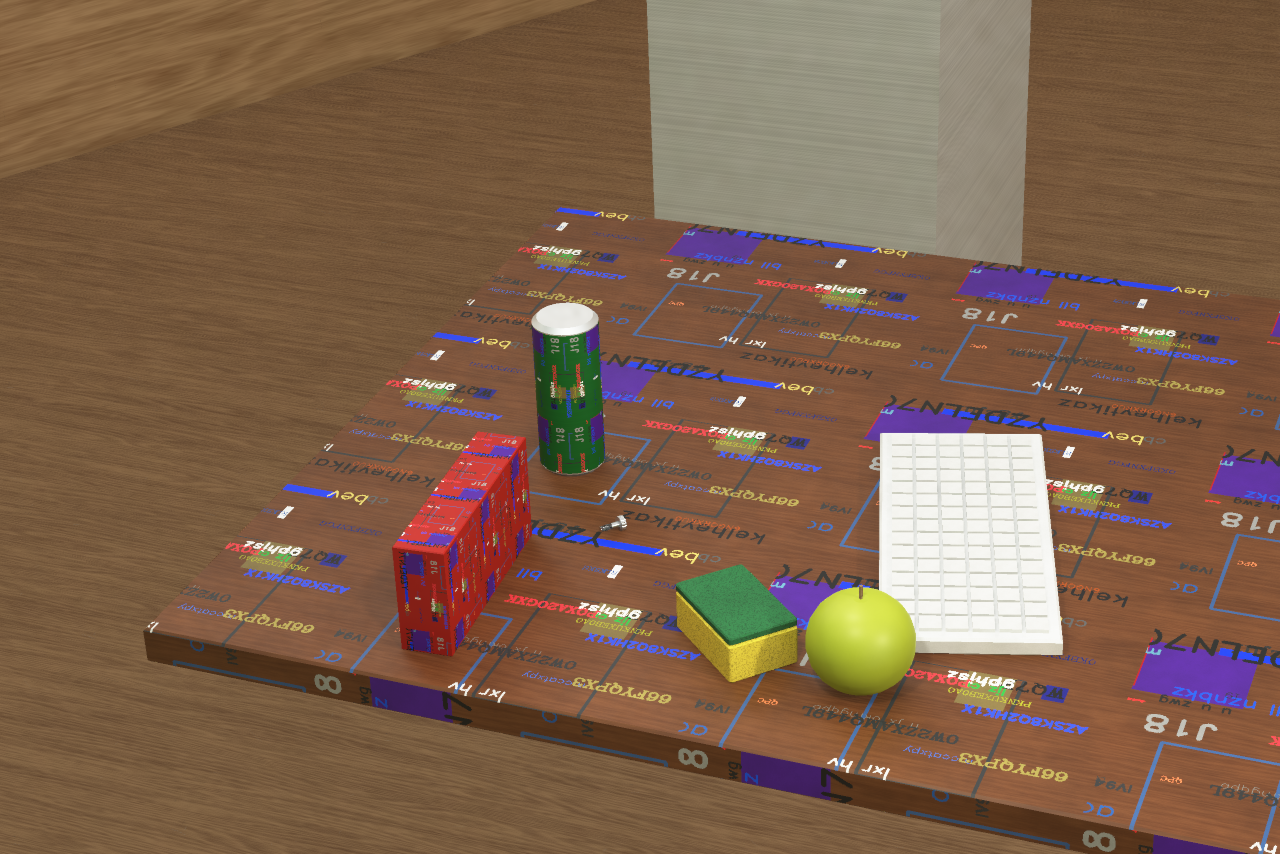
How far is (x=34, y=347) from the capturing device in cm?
441.8

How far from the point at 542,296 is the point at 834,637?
69.8 centimetres

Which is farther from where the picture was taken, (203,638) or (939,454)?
(939,454)

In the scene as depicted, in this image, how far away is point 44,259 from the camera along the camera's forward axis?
15.501ft

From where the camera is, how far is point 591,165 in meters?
5.007

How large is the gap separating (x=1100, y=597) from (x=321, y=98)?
12.022ft

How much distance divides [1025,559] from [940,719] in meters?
0.195

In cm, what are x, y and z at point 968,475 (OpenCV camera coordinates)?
(25.8, 3.8, 205.1)

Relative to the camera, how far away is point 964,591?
190.6cm

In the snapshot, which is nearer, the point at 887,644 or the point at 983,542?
the point at 887,644

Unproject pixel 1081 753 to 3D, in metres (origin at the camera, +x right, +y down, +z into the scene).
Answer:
(0.297, 0.219, 1.757)

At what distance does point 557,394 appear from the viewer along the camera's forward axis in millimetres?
2067

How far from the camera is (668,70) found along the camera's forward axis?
3.386 m

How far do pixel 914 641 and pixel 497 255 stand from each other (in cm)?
293.1

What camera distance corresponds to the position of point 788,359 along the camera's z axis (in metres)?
2.270

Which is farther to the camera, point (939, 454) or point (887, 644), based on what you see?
point (939, 454)

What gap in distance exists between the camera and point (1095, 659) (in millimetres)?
1854
